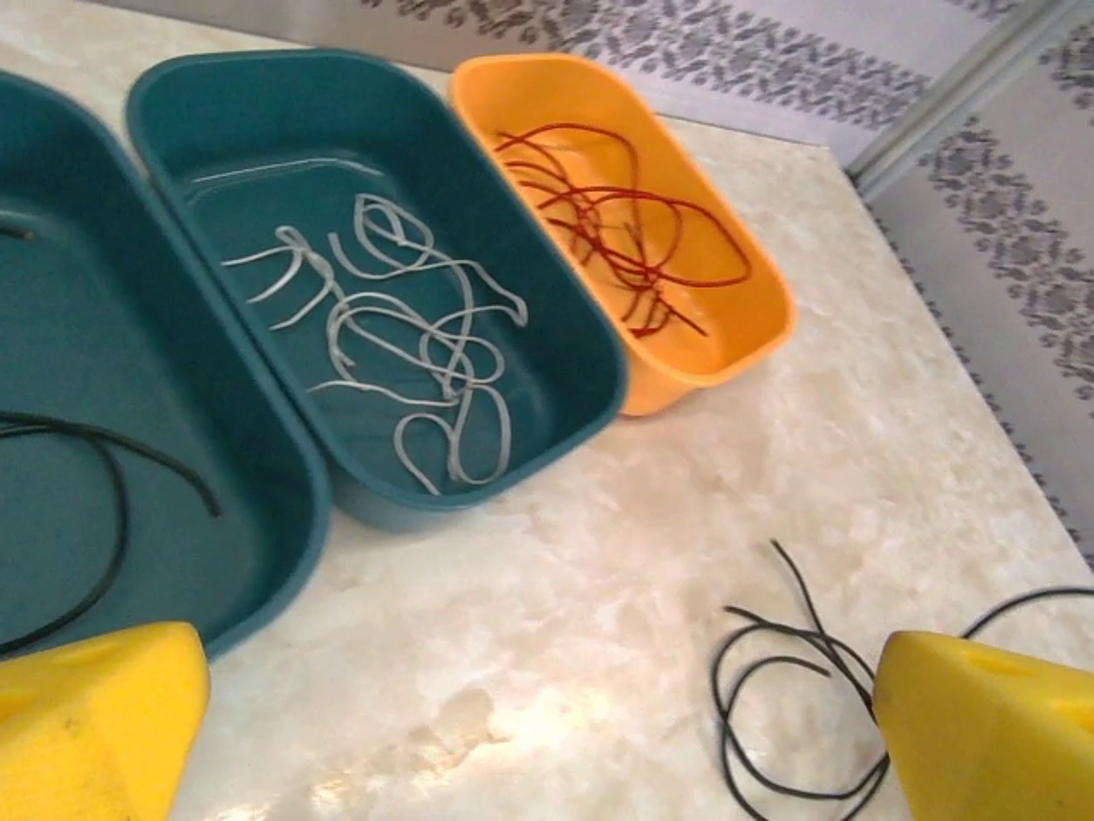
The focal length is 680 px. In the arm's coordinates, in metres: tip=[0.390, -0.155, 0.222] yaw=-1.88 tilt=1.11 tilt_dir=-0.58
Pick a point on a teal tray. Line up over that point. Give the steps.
Teal tray: at (329, 112)
Going straight down, the gripper lands at: (281, 781)
Offset right in the image ~ -0.049 m, ignoring height (the point only appears right of the landing spot because of the viewpoint)
Offset up in the image ~ 0.320 m
Image right, in the arm's axes = (cos(yaw), sin(yaw)) = (cos(-1.88), sin(-1.88)) = (-0.304, -0.953)
Image up, in the arm's axes = (-sin(yaw), cos(yaw)) = (0.953, -0.304)
Move = offset right * image right + offset up * image up = -0.049 * (-0.304, -0.953) + 0.320 * (0.953, -0.304) = (0.320, -0.051) m
Target = tip + move = (0.390, -0.155) + (0.320, -0.051) = (0.710, -0.206) m
Distance to move = sqrt(0.320**2 + (-0.051)**2) = 0.324 m
Lined up already (within 0.02 m)? 0.324 >= 0.02, so no
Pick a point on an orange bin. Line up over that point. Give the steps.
Orange bin: at (506, 94)
Going straight down, the gripper lands at: (281, 781)
Offset right in the image ~ 0.051 m
Offset up in the image ~ 0.395 m
Image right, in the arm's axes = (cos(yaw), sin(yaw)) = (cos(-1.88), sin(-1.88)) = (-0.304, -0.953)
Image up, in the arm's axes = (-sin(yaw), cos(yaw)) = (0.953, -0.304)
Move = offset right * image right + offset up * image up = 0.051 * (-0.304, -0.953) + 0.395 * (0.953, -0.304) = (0.361, -0.169) m
Target = tip + move = (0.390, -0.155) + (0.361, -0.169) = (0.751, -0.324) m
Distance to move = sqrt(0.361**2 + (-0.169)**2) = 0.399 m
Lined up already (within 0.02 m)? 0.399 >= 0.02, so no
